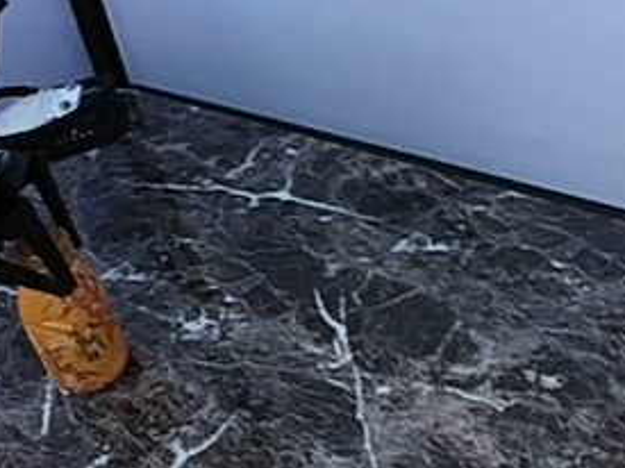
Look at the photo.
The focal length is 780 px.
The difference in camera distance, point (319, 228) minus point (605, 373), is 17.6 centimetres.
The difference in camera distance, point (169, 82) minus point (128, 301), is 29.7 centimetres.
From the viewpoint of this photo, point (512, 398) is 47.7 centimetres away.
